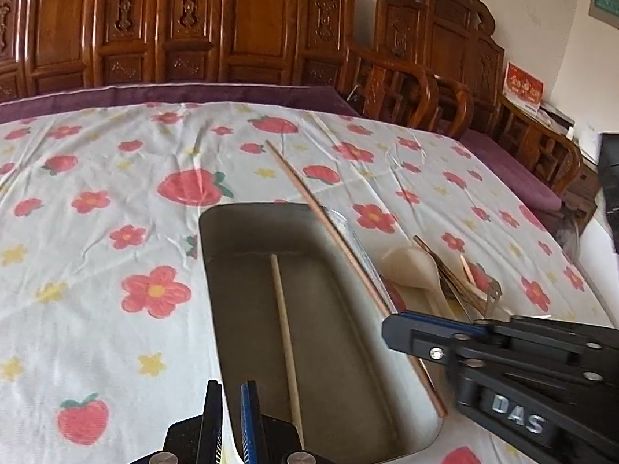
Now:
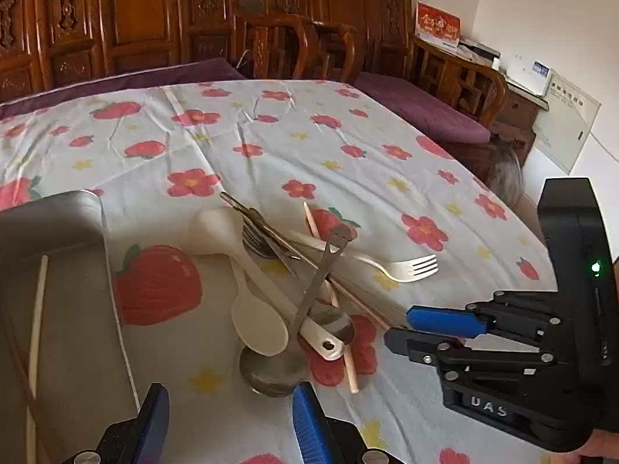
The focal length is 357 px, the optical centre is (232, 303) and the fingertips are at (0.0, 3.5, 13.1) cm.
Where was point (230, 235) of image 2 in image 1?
[433, 275]
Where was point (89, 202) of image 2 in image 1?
[324, 218]
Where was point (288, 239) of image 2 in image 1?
[463, 286]
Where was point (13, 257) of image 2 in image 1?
[228, 249]
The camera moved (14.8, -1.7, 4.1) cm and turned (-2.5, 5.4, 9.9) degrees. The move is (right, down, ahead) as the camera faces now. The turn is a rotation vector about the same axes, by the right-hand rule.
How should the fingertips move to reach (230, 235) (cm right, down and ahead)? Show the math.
Match in image 1: (433, 275)
Lens distortion: too large to triangulate
Estimated depth: about 26.0 cm
Right of the camera = (x - centre x) * depth / focal length = (230 - 232) * 26.0 / 357 = -0.1 cm
Down from the camera = (y - centre y) * depth / focal length = (235 - 303) * 26.0 / 357 = -5.0 cm
From the fingertips = (right, down, depth) - fingertips = (-0.1, -5.0, 26.0) - (0.0, 3.5, 13.1) = (-0.1, -8.5, 12.9) cm
Between the fingers? no
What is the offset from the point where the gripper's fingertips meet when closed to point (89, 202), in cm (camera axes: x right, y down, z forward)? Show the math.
Match in image 1: (324, 218)
Lens distortion: too large to triangulate
Estimated depth: about 24.7 cm
Right of the camera: about -10.8 cm
Down from the camera: about -7.7 cm
From the fingertips = (right, down, depth) - fingertips = (-10.8, -7.7, 24.7) - (0.0, 3.5, 13.1) = (-10.8, -11.2, 11.6) cm
Between the fingers? no
